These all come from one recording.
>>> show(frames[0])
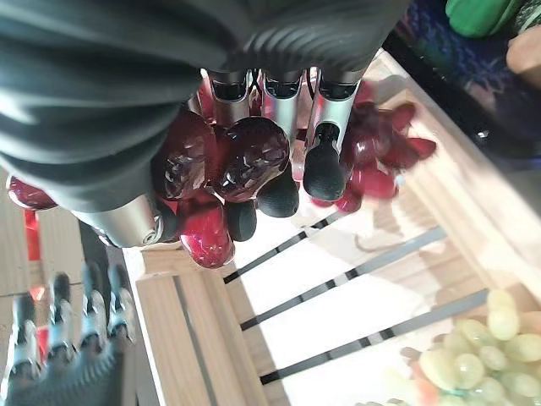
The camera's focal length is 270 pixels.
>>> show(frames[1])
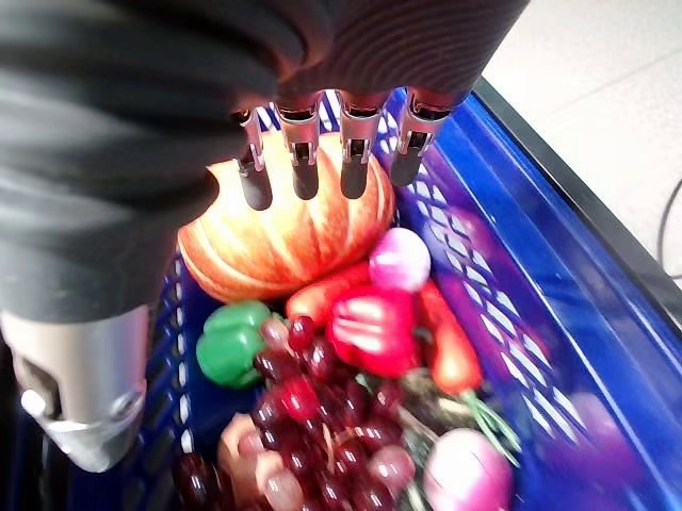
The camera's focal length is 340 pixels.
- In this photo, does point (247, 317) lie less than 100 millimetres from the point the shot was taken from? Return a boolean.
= false
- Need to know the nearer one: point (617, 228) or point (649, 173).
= point (617, 228)
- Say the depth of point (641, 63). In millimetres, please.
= 474
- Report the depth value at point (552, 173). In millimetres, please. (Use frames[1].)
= 170
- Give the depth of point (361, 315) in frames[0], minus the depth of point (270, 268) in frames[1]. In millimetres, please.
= 60
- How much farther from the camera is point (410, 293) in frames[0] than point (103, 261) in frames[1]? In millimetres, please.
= 261
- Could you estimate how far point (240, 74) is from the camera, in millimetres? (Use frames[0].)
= 91
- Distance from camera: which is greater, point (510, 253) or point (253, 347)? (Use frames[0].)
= point (253, 347)
